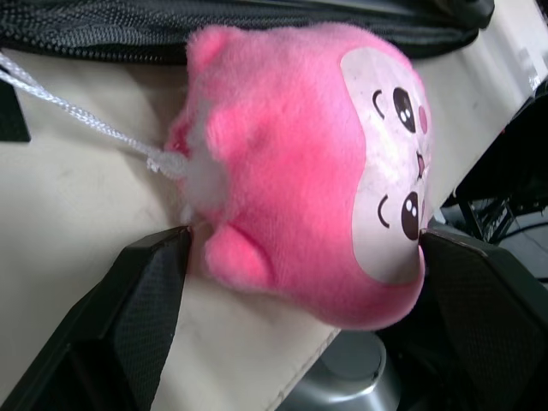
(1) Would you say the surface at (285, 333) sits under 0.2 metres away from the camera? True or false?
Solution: True
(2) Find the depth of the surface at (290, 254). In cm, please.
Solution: 8.4 centimetres
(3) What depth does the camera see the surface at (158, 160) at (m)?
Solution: 0.098 metres
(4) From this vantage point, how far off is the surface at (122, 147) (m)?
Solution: 0.103 metres
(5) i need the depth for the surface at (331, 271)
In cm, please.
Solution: 8.3 centimetres
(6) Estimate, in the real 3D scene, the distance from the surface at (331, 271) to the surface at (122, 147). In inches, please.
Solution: 2.8 inches
